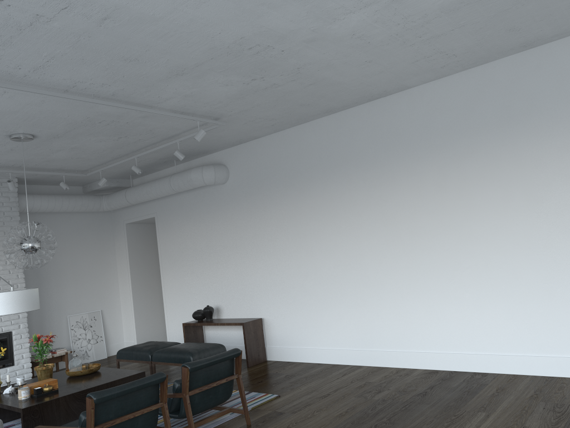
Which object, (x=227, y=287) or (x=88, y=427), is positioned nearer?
(x=88, y=427)

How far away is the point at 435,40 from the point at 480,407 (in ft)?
10.6

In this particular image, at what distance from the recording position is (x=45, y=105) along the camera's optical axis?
15.8 feet

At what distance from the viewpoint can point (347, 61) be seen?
4643 millimetres

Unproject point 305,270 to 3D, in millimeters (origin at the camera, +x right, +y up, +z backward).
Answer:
(277, -763, -6736)

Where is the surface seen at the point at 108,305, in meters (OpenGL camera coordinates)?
(-3.35, -1.73, -9.40)

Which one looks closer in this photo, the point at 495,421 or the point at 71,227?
the point at 495,421

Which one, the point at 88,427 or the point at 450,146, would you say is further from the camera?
the point at 450,146

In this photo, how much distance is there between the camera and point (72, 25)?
3.38m

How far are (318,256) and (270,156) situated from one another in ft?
5.31

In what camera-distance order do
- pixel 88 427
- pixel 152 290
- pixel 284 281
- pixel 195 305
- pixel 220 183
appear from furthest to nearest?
pixel 152 290 → pixel 195 305 → pixel 220 183 → pixel 284 281 → pixel 88 427

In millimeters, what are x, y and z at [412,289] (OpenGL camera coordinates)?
(1488, -879, -5750)

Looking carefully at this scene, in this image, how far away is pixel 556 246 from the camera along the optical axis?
480 centimetres

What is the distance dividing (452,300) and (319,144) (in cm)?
260

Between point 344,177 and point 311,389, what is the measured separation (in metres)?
2.60

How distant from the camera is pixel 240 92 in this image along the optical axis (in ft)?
16.9

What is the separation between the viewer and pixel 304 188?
6.73 meters

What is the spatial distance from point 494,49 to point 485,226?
1780 mm

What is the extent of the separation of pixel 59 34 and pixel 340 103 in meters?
3.37

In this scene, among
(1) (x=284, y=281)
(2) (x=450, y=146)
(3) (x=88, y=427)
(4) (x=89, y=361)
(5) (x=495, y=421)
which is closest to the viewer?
(3) (x=88, y=427)

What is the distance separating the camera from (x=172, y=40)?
12.4 ft

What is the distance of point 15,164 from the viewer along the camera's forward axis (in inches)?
276

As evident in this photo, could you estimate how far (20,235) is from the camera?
5.45 meters
